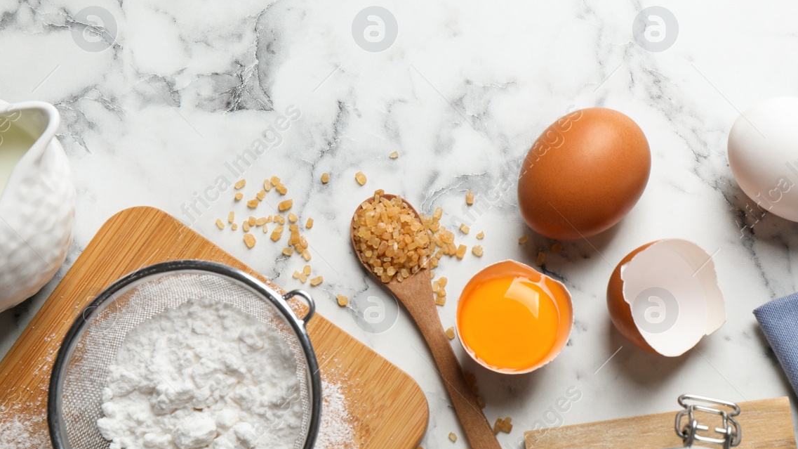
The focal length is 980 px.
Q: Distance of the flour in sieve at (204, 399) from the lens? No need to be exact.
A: About 13 inches
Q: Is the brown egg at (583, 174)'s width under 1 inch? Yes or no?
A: No
